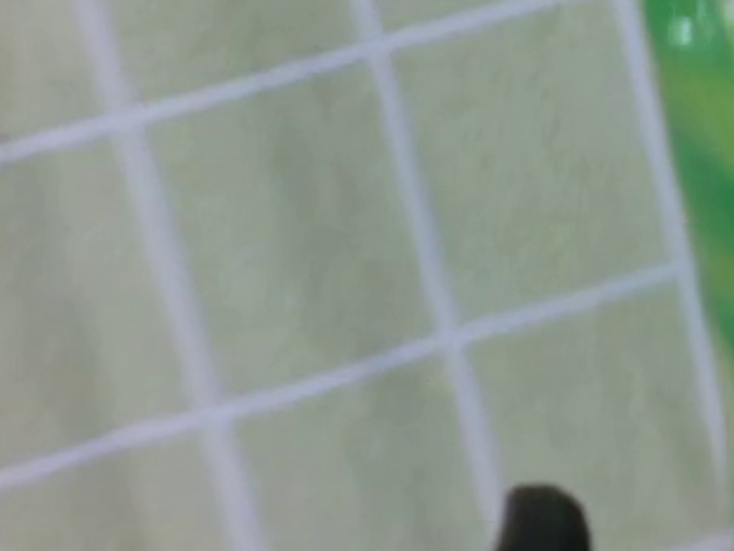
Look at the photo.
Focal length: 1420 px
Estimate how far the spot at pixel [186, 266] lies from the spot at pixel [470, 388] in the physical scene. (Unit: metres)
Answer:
0.053 metres
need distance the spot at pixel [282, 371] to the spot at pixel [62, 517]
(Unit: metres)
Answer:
0.044 metres
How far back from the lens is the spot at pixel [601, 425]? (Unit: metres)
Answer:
0.250 metres
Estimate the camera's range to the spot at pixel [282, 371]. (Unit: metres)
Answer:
0.242 metres
